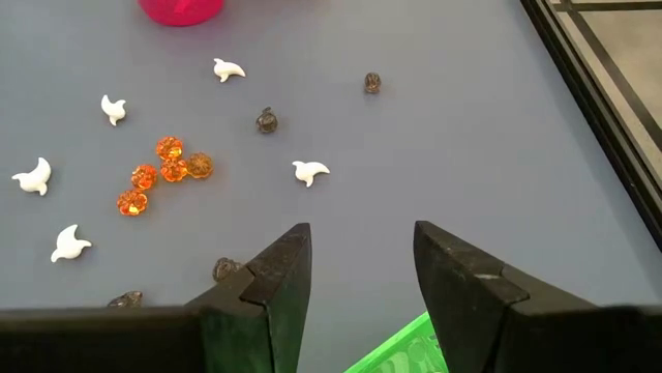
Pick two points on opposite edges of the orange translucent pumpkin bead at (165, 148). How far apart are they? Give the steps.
Real size ≈ 2.4 cm
Endpoints: (156, 148), (182, 148)
Size in pixels = 182 − 156 = 26 px
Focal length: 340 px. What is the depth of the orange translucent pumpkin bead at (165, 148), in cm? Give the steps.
Depth = focal length × real size / size in pixels = 340 × 2.4 / 26 = 31.4 cm
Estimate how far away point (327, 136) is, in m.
0.335
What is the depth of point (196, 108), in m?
0.344
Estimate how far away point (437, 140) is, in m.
0.340
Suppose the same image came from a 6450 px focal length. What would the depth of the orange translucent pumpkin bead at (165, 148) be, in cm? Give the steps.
Depth = focal length × real size / size in pixels = 6450 × 2.4 / 26 = 595.4 cm
